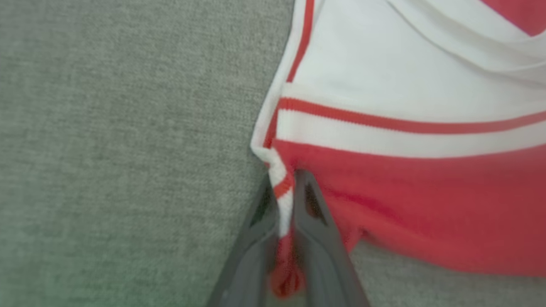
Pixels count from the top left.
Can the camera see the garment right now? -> Yes
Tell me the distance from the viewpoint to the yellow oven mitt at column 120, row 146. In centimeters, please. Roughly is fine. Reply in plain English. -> I don't see the yellow oven mitt anywhere in the frame.
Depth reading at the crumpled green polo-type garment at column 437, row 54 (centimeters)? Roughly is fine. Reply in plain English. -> There isn't a crumpled green polo-type garment in this view.
